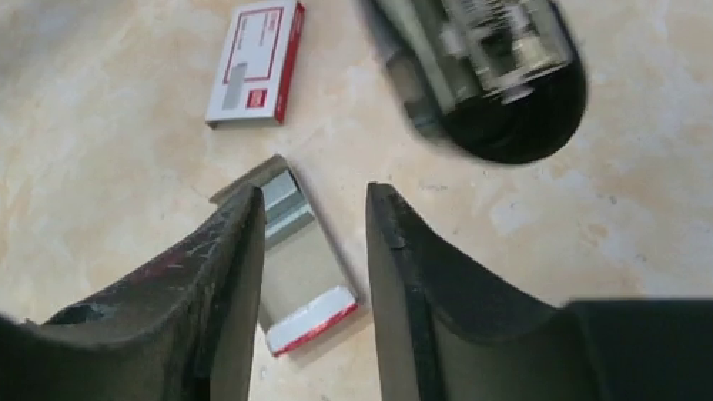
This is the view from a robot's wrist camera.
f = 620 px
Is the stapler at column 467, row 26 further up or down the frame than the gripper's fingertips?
The stapler at column 467, row 26 is further up in the frame.
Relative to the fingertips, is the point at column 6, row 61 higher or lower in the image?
The point at column 6, row 61 is higher in the image.
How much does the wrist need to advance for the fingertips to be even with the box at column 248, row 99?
11 cm forward.
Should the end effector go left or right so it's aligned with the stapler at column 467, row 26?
For the stapler at column 467, row 26, it's right.
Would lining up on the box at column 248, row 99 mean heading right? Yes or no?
no
